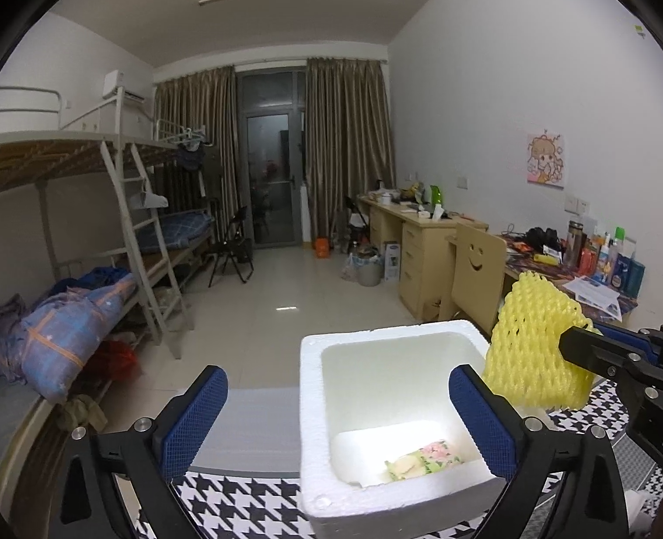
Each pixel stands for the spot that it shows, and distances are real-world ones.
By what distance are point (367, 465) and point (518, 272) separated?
3.010ft

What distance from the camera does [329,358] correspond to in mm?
241

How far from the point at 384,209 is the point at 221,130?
2.446 m

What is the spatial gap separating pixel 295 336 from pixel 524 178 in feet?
6.110

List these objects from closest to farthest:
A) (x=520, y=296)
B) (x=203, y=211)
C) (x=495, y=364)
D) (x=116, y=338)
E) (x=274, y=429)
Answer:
(x=495, y=364) < (x=520, y=296) < (x=274, y=429) < (x=116, y=338) < (x=203, y=211)

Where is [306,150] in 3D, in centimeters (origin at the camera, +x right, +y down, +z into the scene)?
(-33.4, -159.8, 335.3)

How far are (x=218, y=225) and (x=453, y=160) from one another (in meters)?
2.971

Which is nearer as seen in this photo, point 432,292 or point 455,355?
point 455,355

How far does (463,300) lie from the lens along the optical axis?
121.4 cm

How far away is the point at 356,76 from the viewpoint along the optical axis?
3.047 metres

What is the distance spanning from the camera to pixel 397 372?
10.12 inches

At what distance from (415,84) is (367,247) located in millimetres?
2045

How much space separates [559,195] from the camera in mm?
1039

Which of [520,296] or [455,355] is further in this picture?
[455,355]

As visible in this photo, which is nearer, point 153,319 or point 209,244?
point 153,319

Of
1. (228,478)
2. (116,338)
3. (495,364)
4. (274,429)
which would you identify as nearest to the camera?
(495,364)

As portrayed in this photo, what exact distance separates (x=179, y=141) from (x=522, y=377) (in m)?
2.952

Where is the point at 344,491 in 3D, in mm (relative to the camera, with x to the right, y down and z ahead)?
(6, 118, 108)

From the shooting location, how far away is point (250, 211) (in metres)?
3.669

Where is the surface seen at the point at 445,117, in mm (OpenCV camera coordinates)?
(1047, -1435, 2066)

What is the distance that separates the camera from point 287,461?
0.267 meters

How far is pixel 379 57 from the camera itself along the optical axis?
2960 mm

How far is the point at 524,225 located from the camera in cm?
136.7
